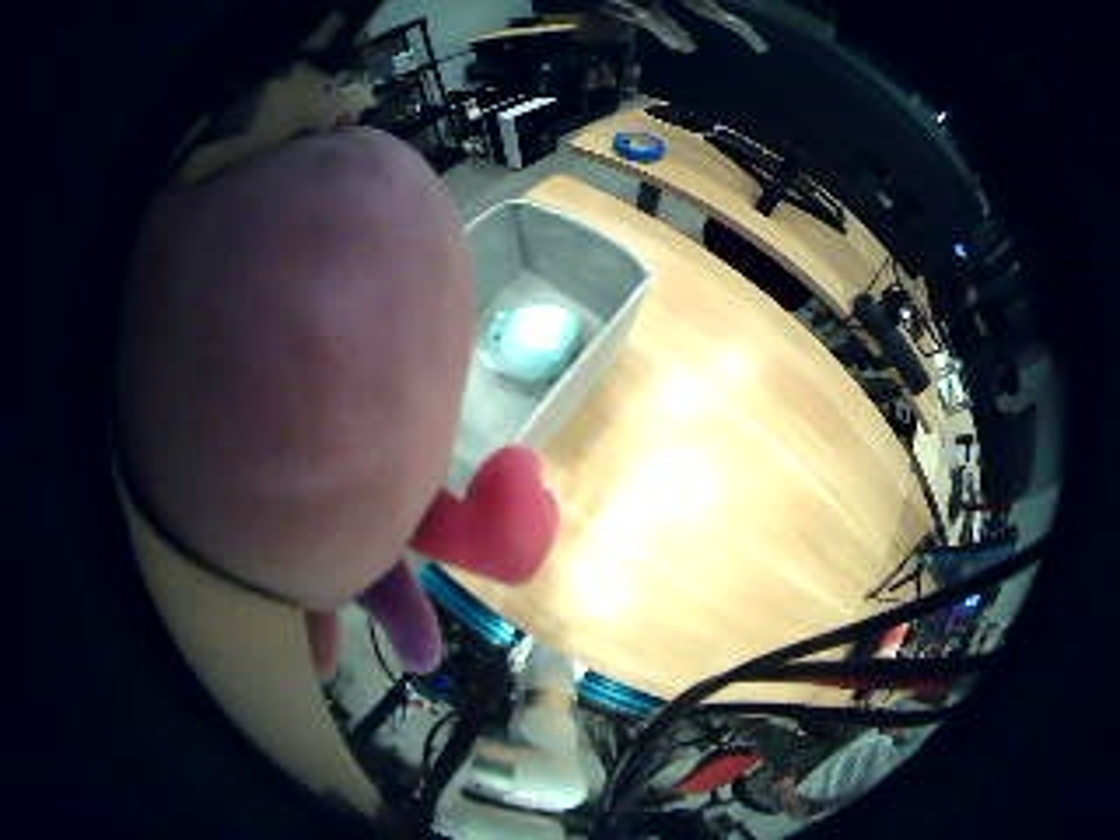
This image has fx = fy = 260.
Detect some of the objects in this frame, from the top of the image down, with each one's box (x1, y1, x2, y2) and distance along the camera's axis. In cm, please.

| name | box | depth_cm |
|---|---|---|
| gray storage bin | [452, 200, 651, 490] | 39.3 |
| light blue round object | [483, 304, 581, 385] | 31.6 |

